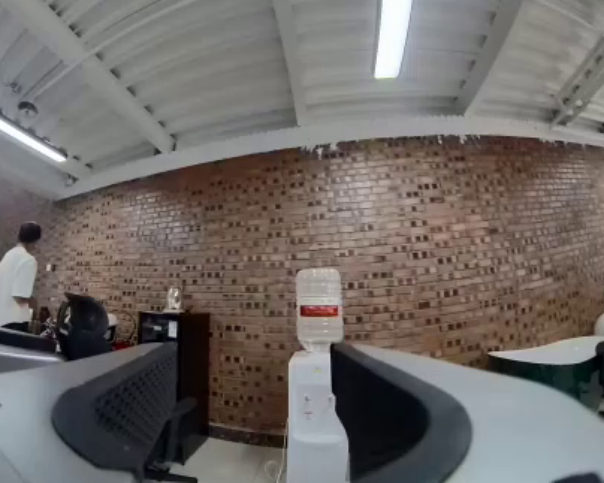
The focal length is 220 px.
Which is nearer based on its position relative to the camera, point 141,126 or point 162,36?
point 162,36

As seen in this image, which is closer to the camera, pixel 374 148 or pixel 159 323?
pixel 159 323

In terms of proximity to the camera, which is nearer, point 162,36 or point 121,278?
point 162,36

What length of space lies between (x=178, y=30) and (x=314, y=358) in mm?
2248

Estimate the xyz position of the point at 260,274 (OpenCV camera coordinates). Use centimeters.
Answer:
(-31.2, 25.8, 171.7)

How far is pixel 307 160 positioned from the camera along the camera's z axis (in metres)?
1.921

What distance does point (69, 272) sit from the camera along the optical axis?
70.97 inches

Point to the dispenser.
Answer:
(314, 441)

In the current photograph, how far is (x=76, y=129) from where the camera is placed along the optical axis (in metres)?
1.558

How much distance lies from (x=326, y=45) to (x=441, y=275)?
194.0 centimetres

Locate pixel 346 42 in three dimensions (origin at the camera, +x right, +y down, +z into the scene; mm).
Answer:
(411, -1507, 1404)

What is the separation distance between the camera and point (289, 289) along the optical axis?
1681 millimetres

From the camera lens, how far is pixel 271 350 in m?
1.581

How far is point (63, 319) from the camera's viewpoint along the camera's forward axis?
0.559m

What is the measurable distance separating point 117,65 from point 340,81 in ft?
6.295

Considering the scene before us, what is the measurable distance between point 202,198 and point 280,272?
99.8 cm

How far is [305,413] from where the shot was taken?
0.990 m

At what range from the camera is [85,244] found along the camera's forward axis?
1.872m
